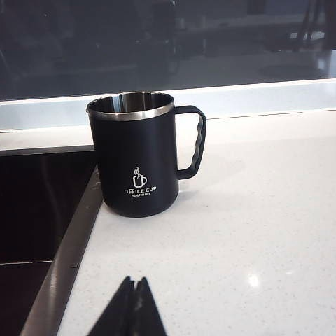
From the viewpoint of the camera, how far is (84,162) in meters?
0.49

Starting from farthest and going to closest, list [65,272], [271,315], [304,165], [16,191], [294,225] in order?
[16,191] → [304,165] → [294,225] → [65,272] → [271,315]

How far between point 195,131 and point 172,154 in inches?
9.44

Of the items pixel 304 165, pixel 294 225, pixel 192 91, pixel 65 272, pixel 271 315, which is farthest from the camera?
pixel 192 91

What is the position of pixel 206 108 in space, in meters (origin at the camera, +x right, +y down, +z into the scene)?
(0.073, -0.112, 0.596)

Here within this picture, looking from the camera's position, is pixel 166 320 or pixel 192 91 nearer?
pixel 166 320

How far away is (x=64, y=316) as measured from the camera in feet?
0.72

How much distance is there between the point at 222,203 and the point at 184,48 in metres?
0.34

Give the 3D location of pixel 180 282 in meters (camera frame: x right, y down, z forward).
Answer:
(0.010, 0.087, 0.242)

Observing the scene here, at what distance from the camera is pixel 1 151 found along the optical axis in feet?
1.65

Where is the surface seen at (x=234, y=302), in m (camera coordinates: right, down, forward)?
(0.046, 0.094, 0.223)

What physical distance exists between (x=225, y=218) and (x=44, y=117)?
1.418 feet

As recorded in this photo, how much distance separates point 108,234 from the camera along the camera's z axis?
0.30 metres

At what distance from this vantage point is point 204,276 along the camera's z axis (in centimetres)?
24.6

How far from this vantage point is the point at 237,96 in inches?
23.12

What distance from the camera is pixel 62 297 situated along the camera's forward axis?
234 mm

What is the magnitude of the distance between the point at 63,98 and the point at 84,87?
4.5 centimetres

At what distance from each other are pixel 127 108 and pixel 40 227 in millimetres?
295

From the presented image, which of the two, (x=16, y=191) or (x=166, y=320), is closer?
(x=166, y=320)

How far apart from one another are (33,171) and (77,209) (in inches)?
7.60

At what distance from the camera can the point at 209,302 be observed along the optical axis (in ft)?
0.74

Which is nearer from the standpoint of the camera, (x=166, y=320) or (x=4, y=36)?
(x=166, y=320)

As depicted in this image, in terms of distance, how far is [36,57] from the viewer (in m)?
0.57
